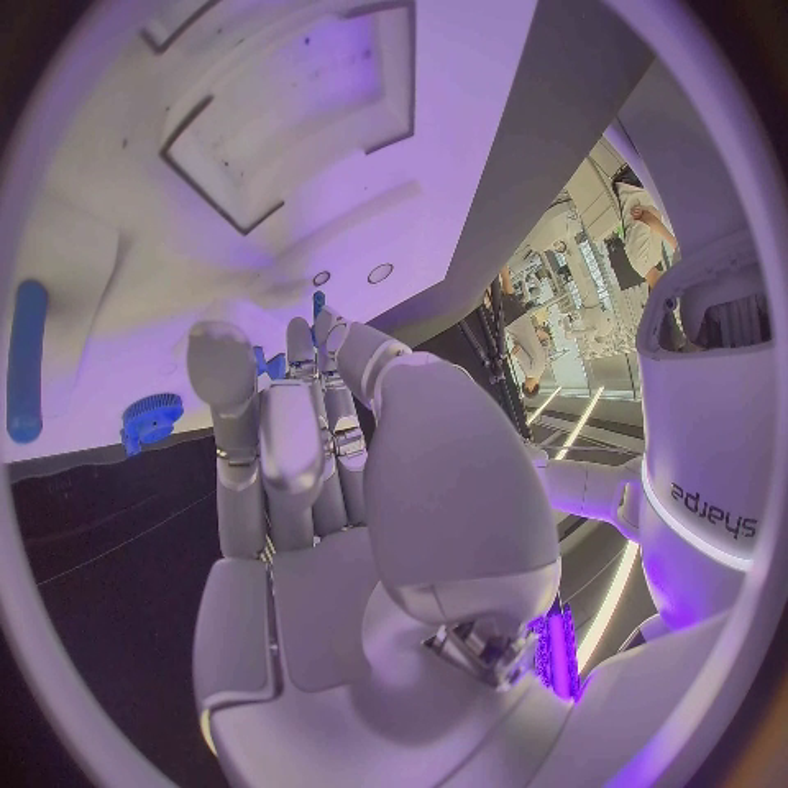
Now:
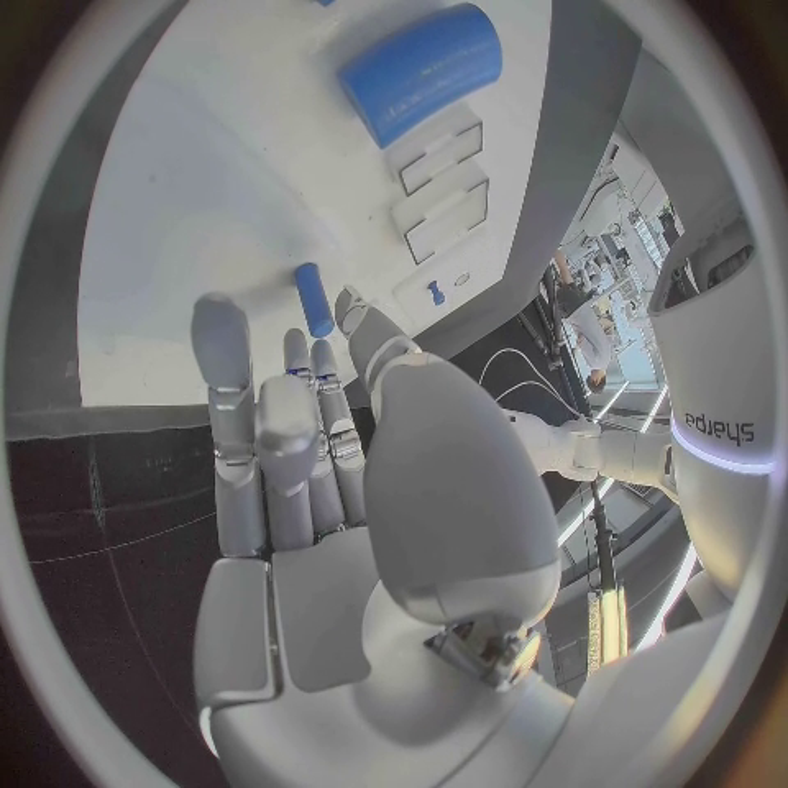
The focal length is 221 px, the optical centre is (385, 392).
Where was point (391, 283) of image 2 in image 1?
[237, 277]
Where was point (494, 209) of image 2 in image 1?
[443, 149]
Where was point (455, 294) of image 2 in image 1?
[376, 292]
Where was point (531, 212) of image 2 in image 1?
[499, 183]
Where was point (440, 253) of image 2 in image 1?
[330, 220]
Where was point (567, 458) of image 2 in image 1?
hidden
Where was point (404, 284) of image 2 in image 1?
[267, 279]
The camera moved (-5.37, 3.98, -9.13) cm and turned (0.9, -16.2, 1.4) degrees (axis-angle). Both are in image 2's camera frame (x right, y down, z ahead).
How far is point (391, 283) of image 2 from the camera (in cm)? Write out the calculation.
Match in image 1: (237, 277)
Lens distortion: too large to triangulate
Estimated depth ≈ 20.2 cm
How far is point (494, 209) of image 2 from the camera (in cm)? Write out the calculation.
Match in image 1: (443, 149)
Lens distortion: too large to triangulate
Estimated depth ≈ 16.5 cm
